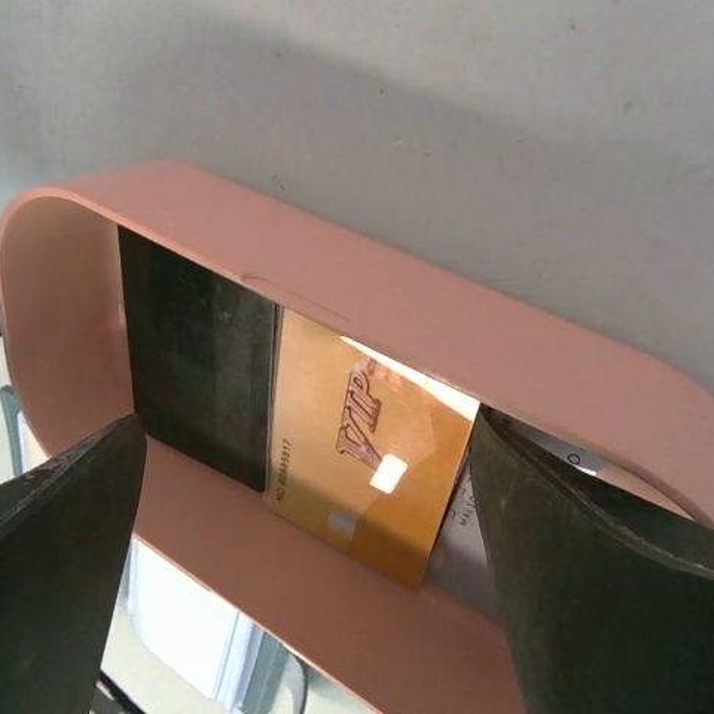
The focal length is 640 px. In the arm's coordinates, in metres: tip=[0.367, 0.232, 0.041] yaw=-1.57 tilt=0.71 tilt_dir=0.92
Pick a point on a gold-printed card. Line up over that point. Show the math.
Gold-printed card: at (369, 423)
Spot straight below the gripper: (341, 399)
Offset right in the image ~ 0.008 m
Offset up in the image ~ -0.005 m
Image right, in the arm's axes = (cos(yaw), sin(yaw)) = (cos(-1.57), sin(-1.57)) = (0.001, -1.000)
Image up, in the arm's axes = (-sin(yaw), cos(yaw)) = (1.000, 0.001)
Move = offset right * image right + offset up * image up = 0.008 * (0.001, -1.000) + (-0.005) * (1.000, 0.001) = (-0.005, -0.008) m
Target = tip + move = (0.367, 0.232) + (-0.005, -0.008) = (0.362, 0.224) m
Distance to move = sqrt((-0.005)**2 + (-0.008)**2) = 0.009 m
Lined up before moving (within 0.02 m)? 0.009 < 0.02, so yes
